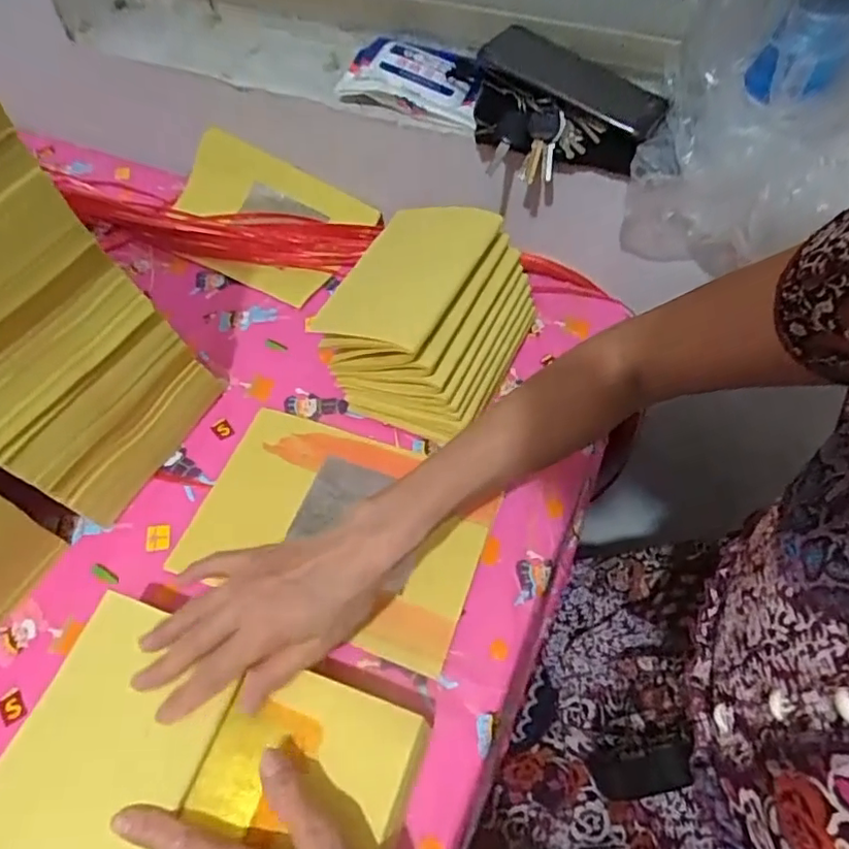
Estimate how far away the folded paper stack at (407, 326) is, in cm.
56.0
